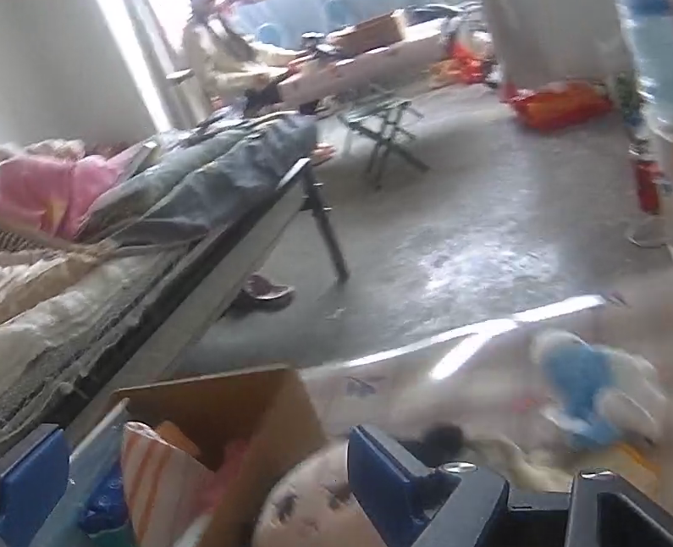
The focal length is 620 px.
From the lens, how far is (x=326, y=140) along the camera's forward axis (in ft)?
10.49

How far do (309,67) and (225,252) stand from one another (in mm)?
1672

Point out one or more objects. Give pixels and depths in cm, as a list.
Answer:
- person (223, 46): 284.9 cm
- plush (587, 378): 46.2 cm
- box (223, 411): 56.7 cm

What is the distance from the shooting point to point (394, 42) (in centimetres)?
271.0

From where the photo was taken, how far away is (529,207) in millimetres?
1852

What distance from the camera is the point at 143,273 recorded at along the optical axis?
100.9 cm

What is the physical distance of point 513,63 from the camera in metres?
2.55

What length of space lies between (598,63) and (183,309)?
202.9 centimetres

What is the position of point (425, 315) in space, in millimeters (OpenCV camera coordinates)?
(218, 100, 1534)

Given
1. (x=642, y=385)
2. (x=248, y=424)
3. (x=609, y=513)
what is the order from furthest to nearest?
1. (x=248, y=424)
2. (x=642, y=385)
3. (x=609, y=513)

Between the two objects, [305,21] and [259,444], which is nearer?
[259,444]

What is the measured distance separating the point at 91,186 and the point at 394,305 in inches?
31.61

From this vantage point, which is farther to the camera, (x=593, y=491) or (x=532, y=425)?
(x=532, y=425)

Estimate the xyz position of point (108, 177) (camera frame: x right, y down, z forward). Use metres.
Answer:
(-0.544, -0.236, 1.452)

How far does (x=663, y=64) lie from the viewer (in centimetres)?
101.9

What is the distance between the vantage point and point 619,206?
5.375ft

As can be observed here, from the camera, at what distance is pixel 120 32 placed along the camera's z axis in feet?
10.13

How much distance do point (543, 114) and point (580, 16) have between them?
462 mm
